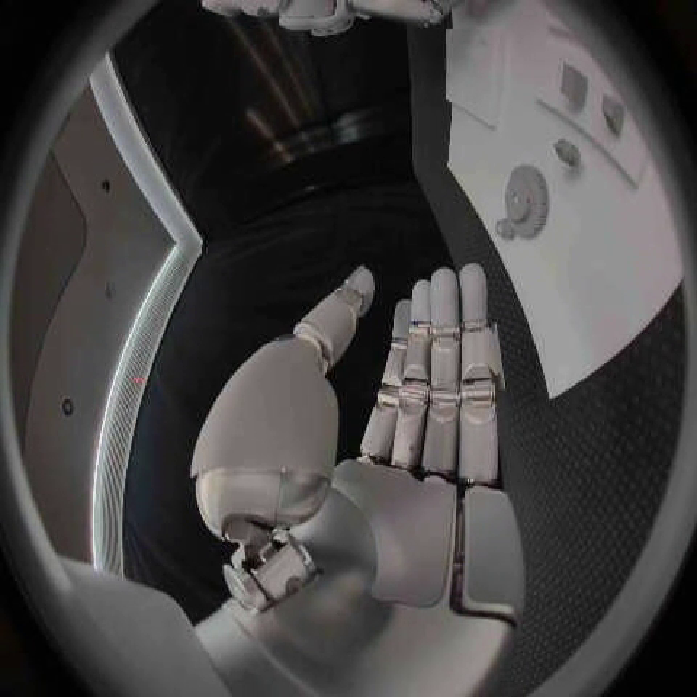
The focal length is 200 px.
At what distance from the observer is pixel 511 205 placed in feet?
0.464

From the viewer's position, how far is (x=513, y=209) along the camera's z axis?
0.462 ft
